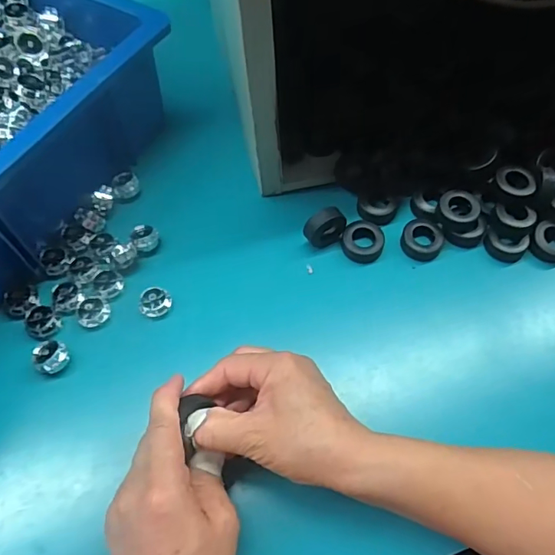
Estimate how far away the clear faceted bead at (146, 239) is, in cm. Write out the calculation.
Edges: (130, 239), (159, 239)
Real size ≈ 2.6 cm
Size in the image = 159 - 130 = 29 px
Focal length ≈ 490 px
Distance from the camera = focal length × real size / size in the image = 490 × 2.6 / 29 = 43.9 cm
